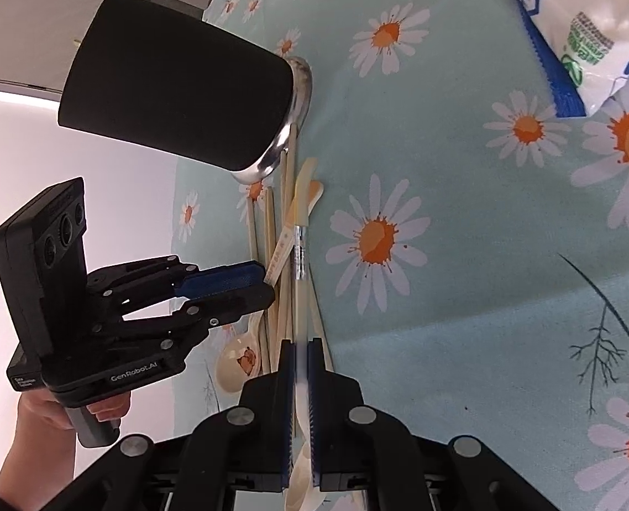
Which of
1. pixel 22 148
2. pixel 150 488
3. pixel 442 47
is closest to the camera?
pixel 150 488

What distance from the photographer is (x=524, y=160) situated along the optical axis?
115 millimetres

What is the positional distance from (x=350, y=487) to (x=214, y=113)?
0.22 meters

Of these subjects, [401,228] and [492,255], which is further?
[401,228]

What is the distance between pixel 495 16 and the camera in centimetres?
12.3

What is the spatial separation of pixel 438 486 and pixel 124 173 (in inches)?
68.64

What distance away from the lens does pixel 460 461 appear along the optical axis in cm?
6.1

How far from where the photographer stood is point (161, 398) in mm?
1275

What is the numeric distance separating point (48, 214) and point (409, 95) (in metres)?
0.20

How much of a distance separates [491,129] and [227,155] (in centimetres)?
18.6

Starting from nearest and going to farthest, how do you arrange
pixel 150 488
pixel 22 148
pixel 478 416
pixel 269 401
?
pixel 150 488, pixel 269 401, pixel 478 416, pixel 22 148

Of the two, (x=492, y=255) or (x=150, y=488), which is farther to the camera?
(x=492, y=255)

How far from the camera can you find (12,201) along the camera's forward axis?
40.52 inches

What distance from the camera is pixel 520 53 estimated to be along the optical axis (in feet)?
0.38

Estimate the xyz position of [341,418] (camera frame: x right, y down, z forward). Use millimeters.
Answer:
(7, 42, 80)

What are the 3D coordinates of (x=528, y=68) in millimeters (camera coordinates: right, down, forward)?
(97, -84, 112)

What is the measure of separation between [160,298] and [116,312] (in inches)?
1.43

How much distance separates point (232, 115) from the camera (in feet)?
0.70

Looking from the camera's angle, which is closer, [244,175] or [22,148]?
[244,175]

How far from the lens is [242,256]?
0.881ft

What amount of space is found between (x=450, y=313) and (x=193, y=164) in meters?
0.37

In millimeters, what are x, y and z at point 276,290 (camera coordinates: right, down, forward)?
(-24, 22, 214)

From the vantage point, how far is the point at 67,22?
84.7 centimetres
